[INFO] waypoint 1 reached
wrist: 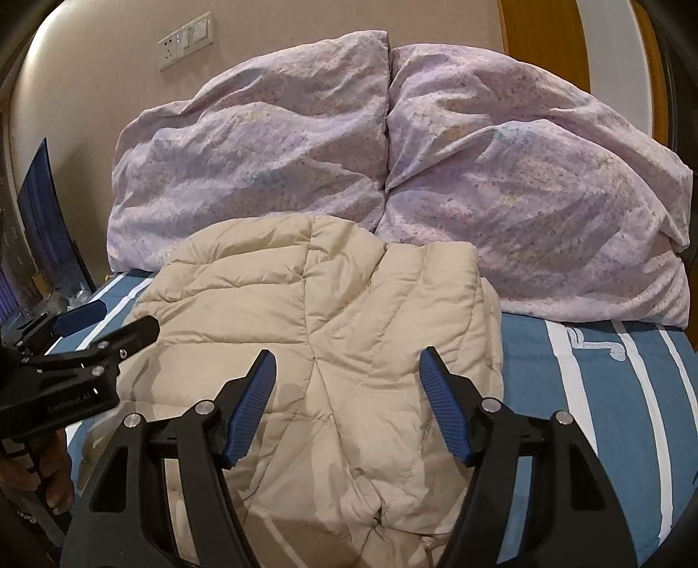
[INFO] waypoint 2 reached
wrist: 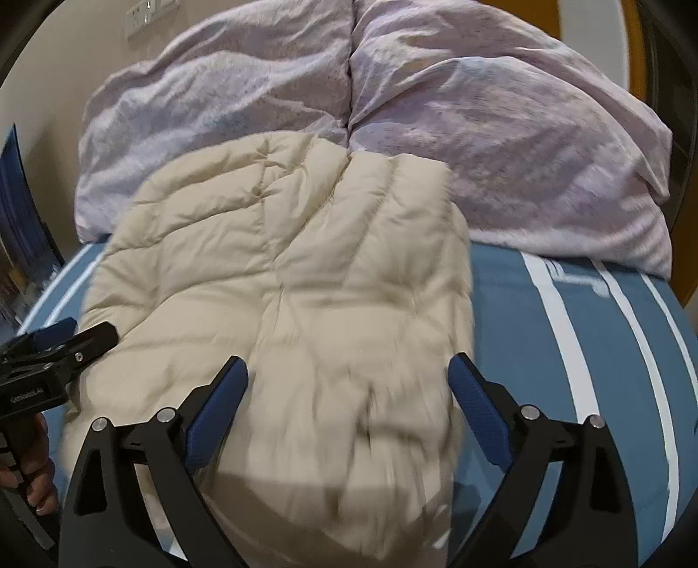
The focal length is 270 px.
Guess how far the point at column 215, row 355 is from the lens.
12.4 centimeters

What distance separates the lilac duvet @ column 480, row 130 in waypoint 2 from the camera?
22.2 centimeters

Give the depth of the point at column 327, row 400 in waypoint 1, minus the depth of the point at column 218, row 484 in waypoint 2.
5.3 centimeters

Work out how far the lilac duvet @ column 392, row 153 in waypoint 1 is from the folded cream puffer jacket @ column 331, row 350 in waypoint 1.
27.7 centimeters

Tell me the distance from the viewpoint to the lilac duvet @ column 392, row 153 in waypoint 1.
32.0 centimeters

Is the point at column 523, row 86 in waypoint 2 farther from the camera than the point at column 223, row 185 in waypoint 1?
No

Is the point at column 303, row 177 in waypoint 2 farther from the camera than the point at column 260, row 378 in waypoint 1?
Yes

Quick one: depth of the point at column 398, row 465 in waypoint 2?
8.5 centimeters

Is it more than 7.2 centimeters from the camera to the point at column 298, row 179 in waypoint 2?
Yes

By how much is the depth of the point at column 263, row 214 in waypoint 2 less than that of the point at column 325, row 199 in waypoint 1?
17.3 centimeters

